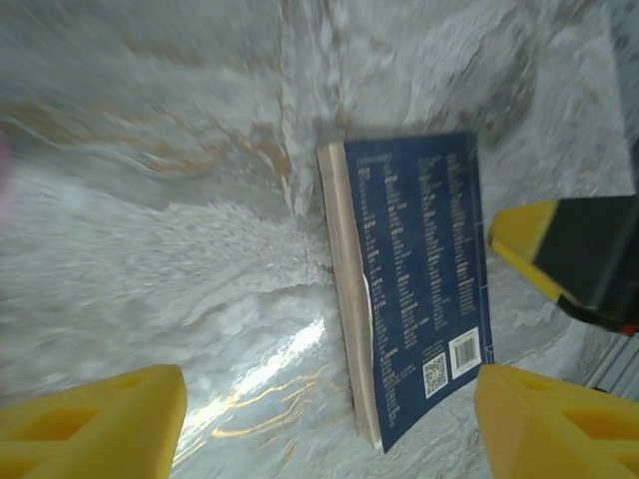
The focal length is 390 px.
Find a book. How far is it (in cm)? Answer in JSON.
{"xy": [402, 199], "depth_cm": 23.9}
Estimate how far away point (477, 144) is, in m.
0.293
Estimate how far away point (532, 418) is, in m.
0.069
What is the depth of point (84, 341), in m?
0.168
